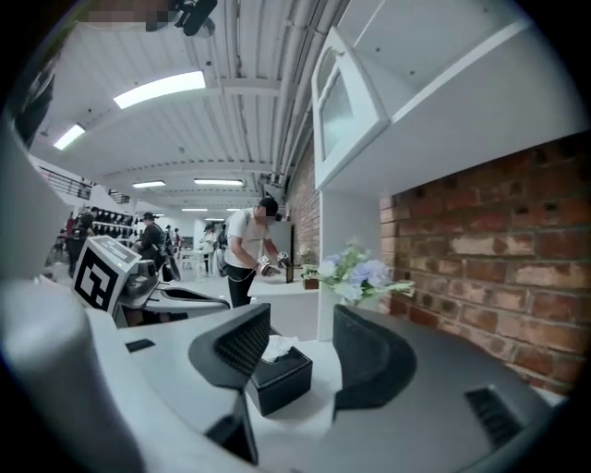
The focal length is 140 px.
pixel [235, 226] depth (from camera)	112.9 cm
viewer distance to pixel [400, 316]	40.4 cm
depth to pixel [393, 208]	47.2 cm
sensor-to-pixel [290, 134] distance	155.1 cm
sensor-to-pixel [348, 260] distance	33.2 cm
depth gap pixel [216, 187] vs pixel [275, 150]	160.5 cm
